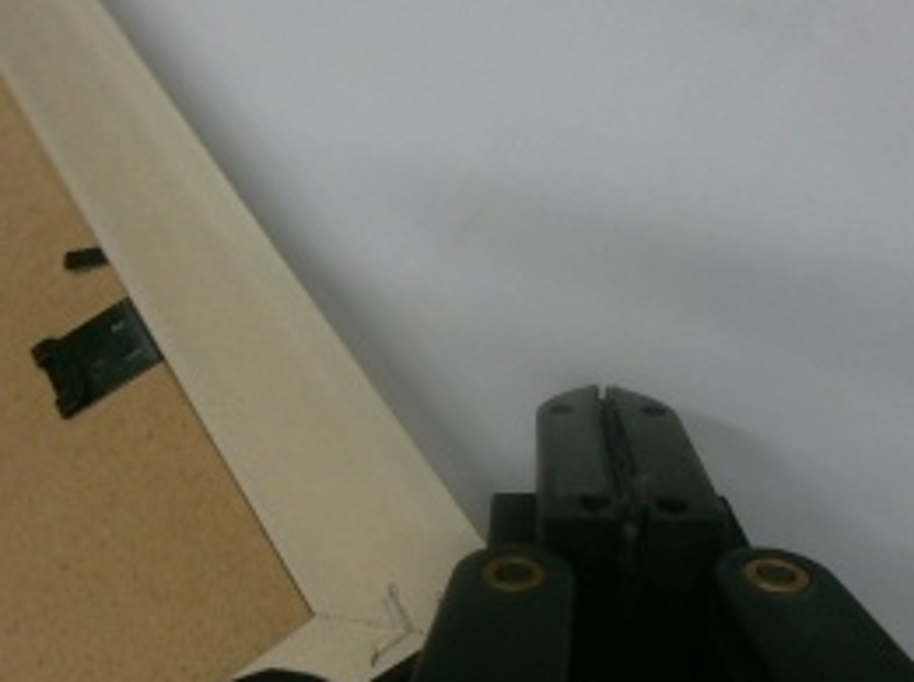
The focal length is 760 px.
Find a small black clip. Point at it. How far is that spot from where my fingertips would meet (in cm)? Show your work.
Where the fingertips would meet: at (584, 463), depth ≈ 11.2 cm
Small black clip: at (96, 354), depth ≈ 13.9 cm
Ahead = object depth − fingertip depth = 13.9 − 11.2 = 2.7 cm
Right of the fingertips ≈ -8.7 cm
Down from the fingertips ≈ -1.8 cm
Straight-line distance = √(ahead² + right² + down²) = √(2.7² + (-8.7)² + (-1.8)²) = 9.3 cm
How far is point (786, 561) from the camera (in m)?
0.075
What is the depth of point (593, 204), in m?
0.139
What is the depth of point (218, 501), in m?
0.121
